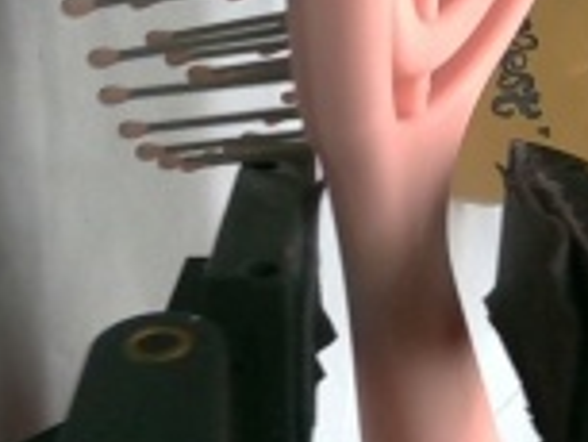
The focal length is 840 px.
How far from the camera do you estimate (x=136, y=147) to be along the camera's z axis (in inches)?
5.06

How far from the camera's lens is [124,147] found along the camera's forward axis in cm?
12.8

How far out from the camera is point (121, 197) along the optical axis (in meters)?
0.127

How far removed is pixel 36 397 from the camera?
0.361ft

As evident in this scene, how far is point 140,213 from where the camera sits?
0.428 feet

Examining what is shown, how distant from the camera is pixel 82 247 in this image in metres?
0.119

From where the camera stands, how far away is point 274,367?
7.4 centimetres

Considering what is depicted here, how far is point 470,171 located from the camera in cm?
24.6

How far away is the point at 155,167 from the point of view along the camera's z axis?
0.127m
